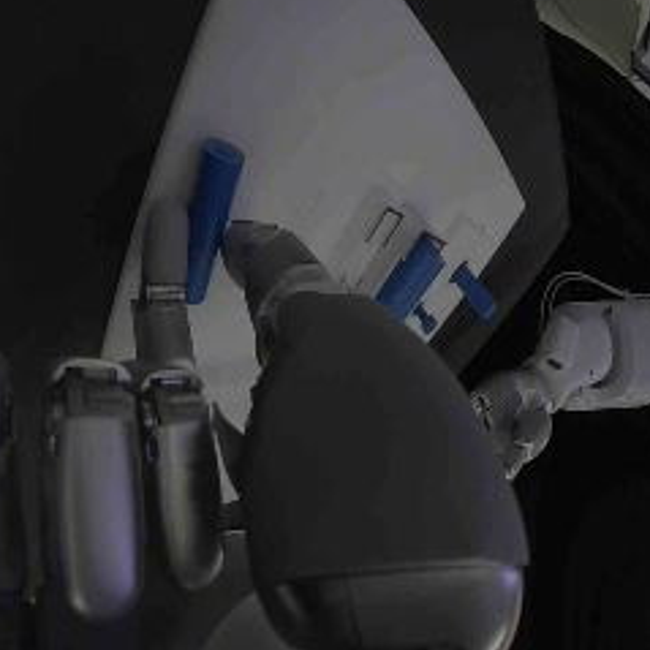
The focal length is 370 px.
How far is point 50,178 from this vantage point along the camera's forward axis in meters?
0.086

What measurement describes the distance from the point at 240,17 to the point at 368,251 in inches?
5.12

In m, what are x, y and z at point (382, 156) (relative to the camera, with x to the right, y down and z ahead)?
(0.031, -0.067, 0.179)

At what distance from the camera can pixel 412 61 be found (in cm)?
15.3

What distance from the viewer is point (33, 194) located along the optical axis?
8.5 centimetres

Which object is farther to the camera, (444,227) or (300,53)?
(444,227)

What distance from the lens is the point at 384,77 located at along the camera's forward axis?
0.488ft

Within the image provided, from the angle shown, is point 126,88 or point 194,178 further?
point 194,178

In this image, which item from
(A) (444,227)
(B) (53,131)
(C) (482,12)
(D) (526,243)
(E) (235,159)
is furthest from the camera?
(D) (526,243)

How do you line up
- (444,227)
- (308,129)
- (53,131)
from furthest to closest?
(444,227) > (308,129) > (53,131)

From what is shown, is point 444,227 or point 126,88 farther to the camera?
point 444,227

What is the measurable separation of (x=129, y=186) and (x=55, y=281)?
0.134 feet

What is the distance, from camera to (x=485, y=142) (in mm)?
243

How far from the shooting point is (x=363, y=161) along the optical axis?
0.566ft

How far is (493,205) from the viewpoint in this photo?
0.319 m

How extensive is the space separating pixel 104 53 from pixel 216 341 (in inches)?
4.91

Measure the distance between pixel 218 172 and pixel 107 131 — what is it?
1.46 inches

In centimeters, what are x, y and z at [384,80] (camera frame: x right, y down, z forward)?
(3.0, -8.5, 15.0)

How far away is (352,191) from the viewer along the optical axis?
18.0 centimetres

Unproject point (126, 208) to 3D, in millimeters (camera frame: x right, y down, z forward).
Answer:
(-67, -33, 110)

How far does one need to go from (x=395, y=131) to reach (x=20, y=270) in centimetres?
17.2

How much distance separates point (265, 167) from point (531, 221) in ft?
1.441

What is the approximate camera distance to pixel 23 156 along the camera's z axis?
77mm
